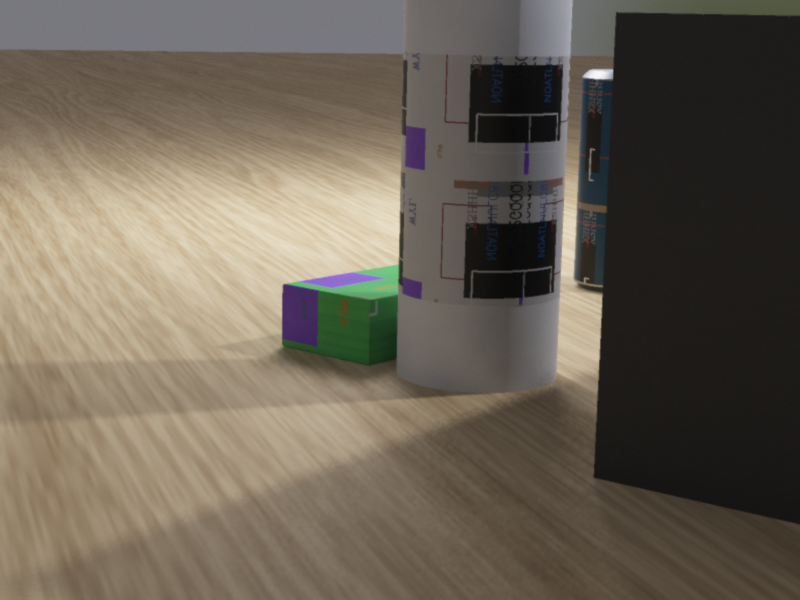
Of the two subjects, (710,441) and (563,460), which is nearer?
(710,441)

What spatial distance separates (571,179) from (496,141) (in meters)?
0.894

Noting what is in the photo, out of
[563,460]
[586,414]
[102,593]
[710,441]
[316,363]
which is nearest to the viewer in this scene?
[102,593]

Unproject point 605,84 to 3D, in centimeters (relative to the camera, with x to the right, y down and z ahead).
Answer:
(12.3, -12.9, 90.7)

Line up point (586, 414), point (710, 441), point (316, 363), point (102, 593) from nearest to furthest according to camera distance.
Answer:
point (102, 593) → point (710, 441) → point (586, 414) → point (316, 363)

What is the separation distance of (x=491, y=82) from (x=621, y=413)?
0.577 ft

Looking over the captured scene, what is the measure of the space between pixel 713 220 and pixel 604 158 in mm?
398

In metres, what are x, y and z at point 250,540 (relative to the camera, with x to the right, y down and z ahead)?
(-0.048, 0.078, 0.491)

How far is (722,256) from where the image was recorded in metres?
0.521

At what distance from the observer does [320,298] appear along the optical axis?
29.34 inches

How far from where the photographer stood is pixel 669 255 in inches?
20.97

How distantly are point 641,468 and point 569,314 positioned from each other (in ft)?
1.041

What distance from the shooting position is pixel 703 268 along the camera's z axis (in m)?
0.526

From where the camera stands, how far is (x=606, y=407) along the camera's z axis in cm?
55.7

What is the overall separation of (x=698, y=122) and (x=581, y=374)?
22.6 cm

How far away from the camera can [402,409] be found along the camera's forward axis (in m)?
0.653

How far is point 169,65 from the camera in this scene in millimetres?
4000

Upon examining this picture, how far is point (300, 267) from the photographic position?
99.8 centimetres

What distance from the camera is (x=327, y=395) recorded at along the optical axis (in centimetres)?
67.4

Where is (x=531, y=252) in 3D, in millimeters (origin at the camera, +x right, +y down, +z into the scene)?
(59, -21, 678)

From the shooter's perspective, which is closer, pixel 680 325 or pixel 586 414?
pixel 680 325

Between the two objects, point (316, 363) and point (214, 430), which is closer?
point (214, 430)

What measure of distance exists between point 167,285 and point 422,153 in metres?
0.296
